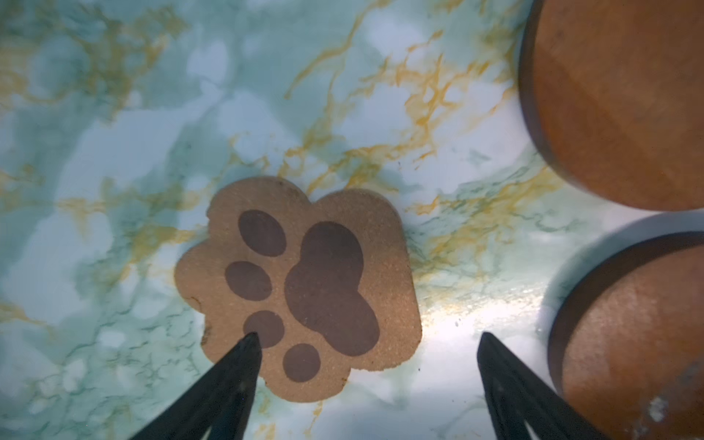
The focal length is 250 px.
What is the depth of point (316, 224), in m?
0.12
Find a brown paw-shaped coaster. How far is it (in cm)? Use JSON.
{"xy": [299, 271], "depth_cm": 12.1}
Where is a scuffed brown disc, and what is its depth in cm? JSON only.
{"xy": [612, 69], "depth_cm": 8.6}
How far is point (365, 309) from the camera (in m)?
0.12
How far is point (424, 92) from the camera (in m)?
0.10
